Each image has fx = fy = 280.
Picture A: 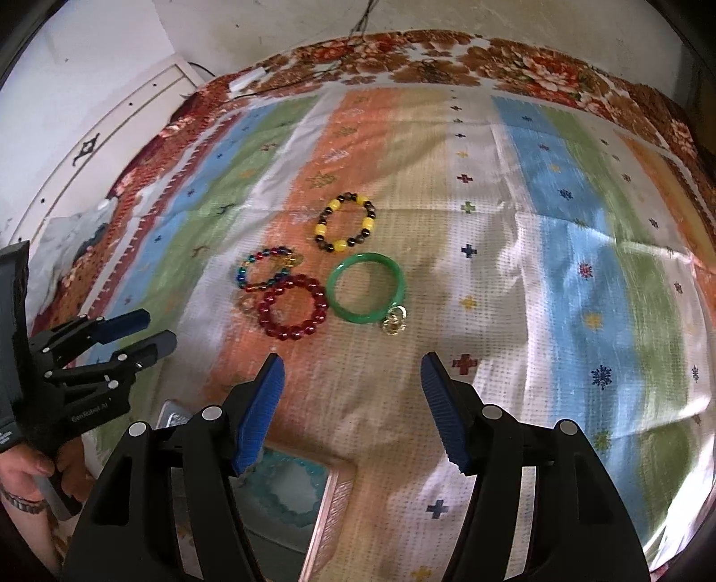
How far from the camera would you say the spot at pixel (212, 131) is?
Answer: Estimated at 0.565 metres.
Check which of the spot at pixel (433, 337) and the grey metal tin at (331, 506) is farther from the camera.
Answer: The spot at pixel (433, 337) is further away.
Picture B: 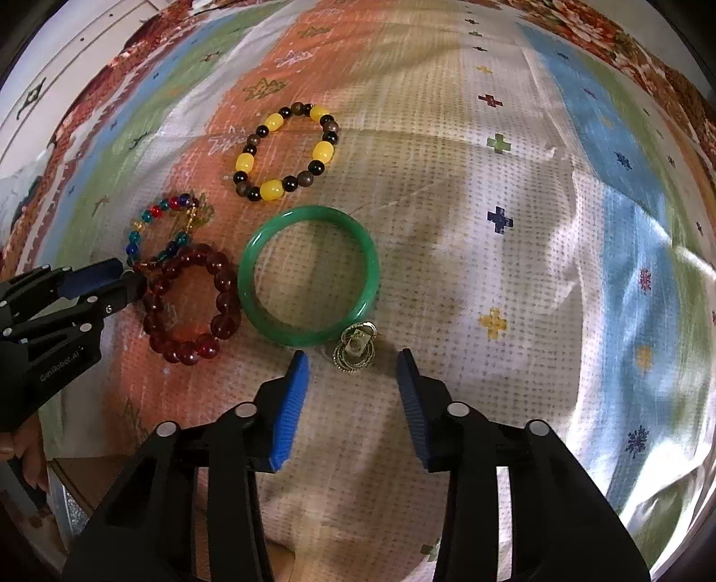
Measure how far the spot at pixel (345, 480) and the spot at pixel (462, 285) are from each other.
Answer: I get 0.108 metres.
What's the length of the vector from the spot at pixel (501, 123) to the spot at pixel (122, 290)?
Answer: ~0.267 metres
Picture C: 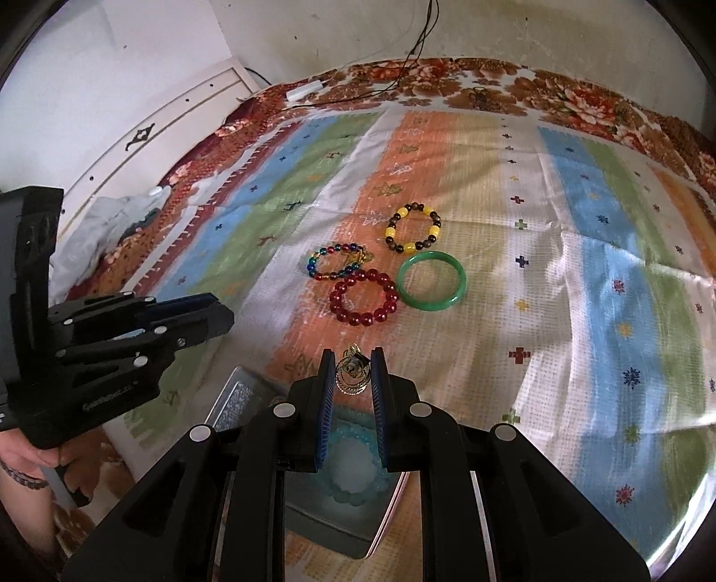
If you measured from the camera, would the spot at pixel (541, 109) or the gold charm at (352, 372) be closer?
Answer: It looks like the gold charm at (352, 372) is nearer.
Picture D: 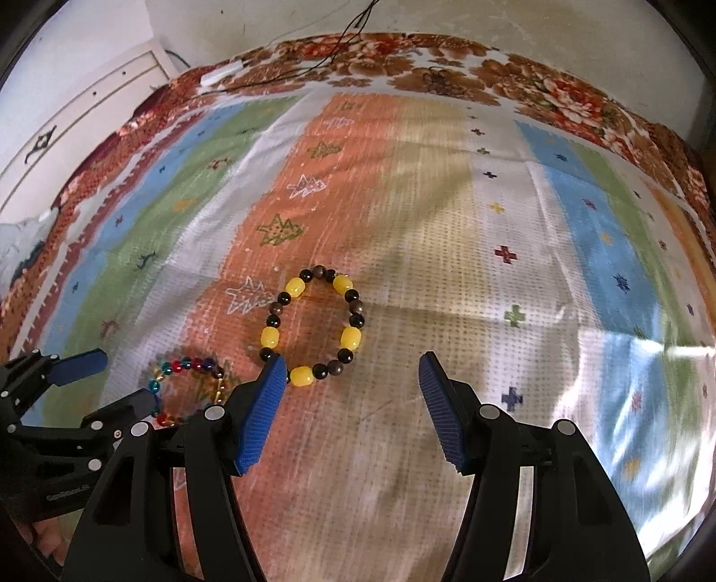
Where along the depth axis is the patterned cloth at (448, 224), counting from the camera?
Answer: Roughly 0.215 metres.
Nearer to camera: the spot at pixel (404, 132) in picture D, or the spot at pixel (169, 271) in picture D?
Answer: The spot at pixel (169, 271) in picture D is closer.
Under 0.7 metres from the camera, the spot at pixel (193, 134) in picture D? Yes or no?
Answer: Yes
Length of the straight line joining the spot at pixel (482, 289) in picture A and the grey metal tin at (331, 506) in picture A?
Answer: Around 0.209 metres, point to point.
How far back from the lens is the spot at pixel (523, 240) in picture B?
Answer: The depth is 0.126 metres.
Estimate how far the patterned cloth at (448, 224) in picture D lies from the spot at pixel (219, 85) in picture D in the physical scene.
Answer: About 0.759 metres, straight-line.
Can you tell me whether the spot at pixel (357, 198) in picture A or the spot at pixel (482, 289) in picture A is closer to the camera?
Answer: That would be the spot at pixel (482, 289) in picture A.
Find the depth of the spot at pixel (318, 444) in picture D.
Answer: Approximately 0.140 metres.
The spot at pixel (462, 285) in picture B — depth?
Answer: Looks like 0.125 metres.
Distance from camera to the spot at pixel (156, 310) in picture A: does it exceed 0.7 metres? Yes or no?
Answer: No
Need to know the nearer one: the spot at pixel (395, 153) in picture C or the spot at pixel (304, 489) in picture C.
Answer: The spot at pixel (304, 489) in picture C is in front.
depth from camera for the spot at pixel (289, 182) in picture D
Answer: 0.263 metres, roughly.
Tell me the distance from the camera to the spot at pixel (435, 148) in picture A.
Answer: 0.341 metres or so.
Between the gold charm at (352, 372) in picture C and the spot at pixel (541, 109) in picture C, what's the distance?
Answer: Around 0.816 metres.
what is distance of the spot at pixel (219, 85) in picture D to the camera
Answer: That's 0.527 metres.
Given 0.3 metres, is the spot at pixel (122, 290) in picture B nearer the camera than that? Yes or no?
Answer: Yes
